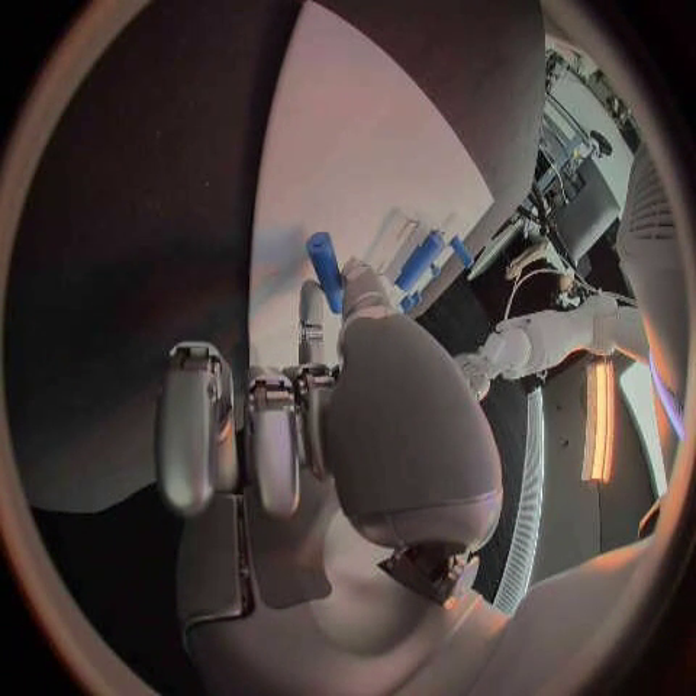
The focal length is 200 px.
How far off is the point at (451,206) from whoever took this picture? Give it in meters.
0.177m
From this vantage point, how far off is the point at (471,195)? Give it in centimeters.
18.2cm
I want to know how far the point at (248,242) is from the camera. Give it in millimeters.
91mm
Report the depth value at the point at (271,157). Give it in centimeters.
6.3cm
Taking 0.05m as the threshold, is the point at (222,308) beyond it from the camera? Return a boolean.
true
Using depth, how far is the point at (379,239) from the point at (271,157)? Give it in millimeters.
111mm
